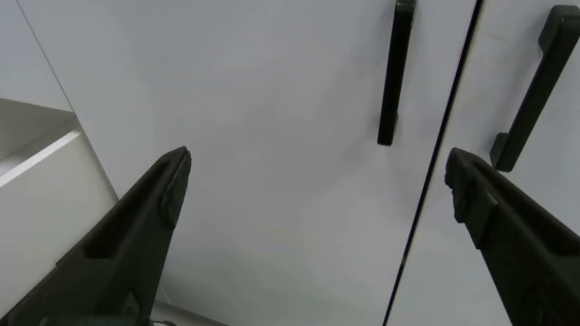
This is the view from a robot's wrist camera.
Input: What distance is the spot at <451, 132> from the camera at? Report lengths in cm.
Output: 24.6 cm
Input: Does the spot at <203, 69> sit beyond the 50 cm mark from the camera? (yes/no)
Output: no
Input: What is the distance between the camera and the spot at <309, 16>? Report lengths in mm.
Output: 228 mm
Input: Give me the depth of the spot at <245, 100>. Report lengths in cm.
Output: 29.3 cm
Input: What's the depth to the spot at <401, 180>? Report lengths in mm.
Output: 288 mm
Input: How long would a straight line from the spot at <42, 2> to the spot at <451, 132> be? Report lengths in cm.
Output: 36.8 cm
